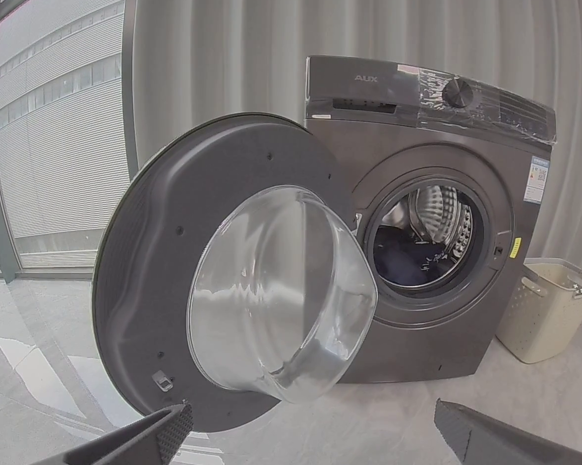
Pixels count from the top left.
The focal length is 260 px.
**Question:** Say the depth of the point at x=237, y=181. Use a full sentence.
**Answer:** In camera coordinates, the point at x=237, y=181 has a depth of 25.3 cm.

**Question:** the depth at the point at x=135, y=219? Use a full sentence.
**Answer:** The point at x=135, y=219 is at a depth of 19.9 cm.

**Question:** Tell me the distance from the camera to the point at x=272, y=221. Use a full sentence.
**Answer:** Seen from the camera, the point at x=272, y=221 lies at a depth of 28.1 cm.

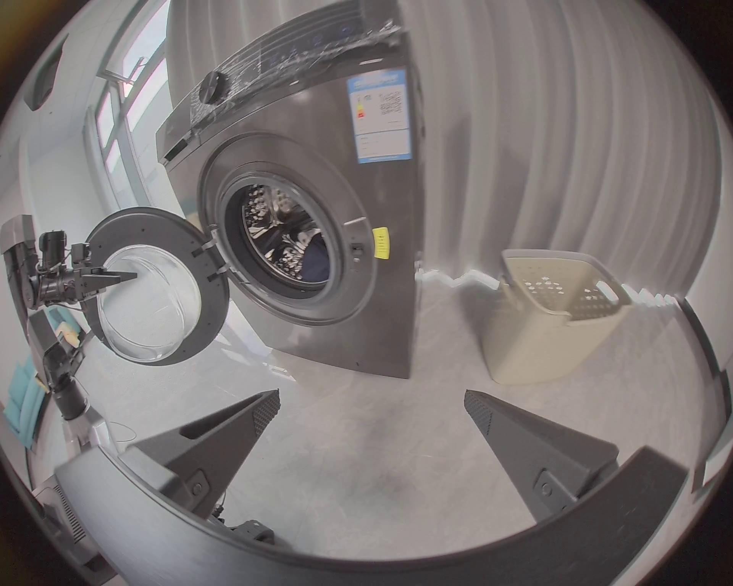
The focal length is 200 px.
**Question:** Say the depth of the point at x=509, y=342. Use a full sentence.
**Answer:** In camera coordinates, the point at x=509, y=342 has a depth of 43.2 cm.

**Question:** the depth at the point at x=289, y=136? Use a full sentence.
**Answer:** The point at x=289, y=136 is at a depth of 22.5 cm.

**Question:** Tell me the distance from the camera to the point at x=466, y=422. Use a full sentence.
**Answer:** Seen from the camera, the point at x=466, y=422 lies at a depth of 46.8 cm.

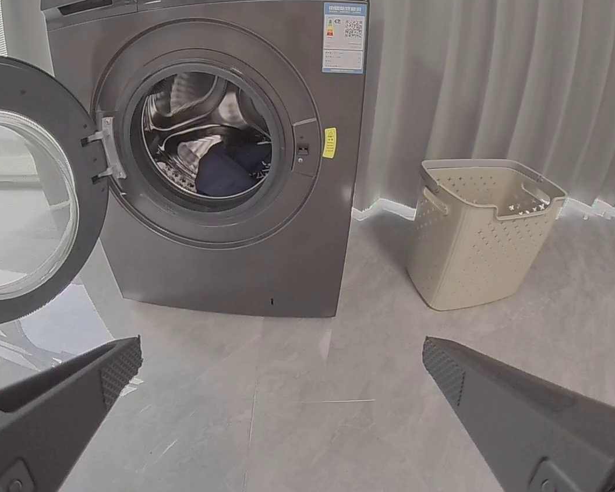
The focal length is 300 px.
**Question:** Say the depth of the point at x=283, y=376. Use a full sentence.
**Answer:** In camera coordinates, the point at x=283, y=376 has a depth of 66.6 cm.

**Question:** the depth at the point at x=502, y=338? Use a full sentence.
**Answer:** The point at x=502, y=338 is at a depth of 74.4 cm.

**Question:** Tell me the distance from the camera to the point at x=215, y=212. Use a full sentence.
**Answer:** Seen from the camera, the point at x=215, y=212 lies at a depth of 59.8 cm.

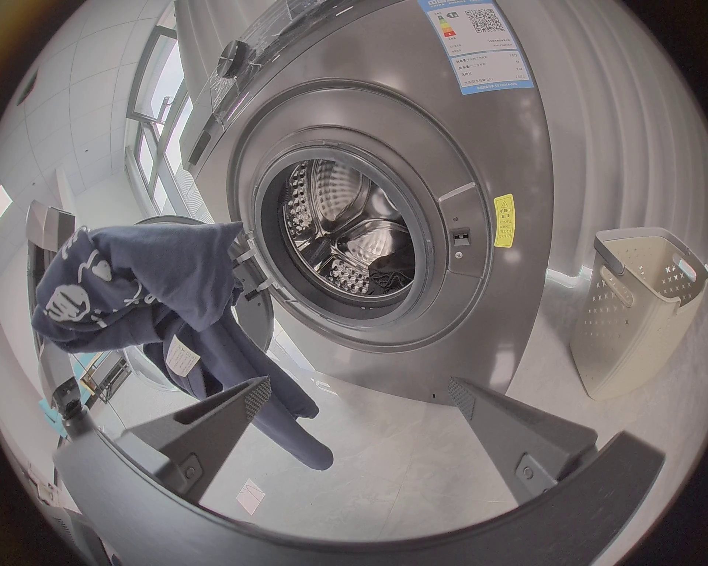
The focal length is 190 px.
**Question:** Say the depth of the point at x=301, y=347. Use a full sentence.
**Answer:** In camera coordinates, the point at x=301, y=347 has a depth of 57.5 cm.

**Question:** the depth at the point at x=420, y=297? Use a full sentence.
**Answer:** The point at x=420, y=297 is at a depth of 26.2 cm.

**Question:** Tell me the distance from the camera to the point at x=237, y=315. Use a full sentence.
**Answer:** Seen from the camera, the point at x=237, y=315 lies at a depth of 38.1 cm.

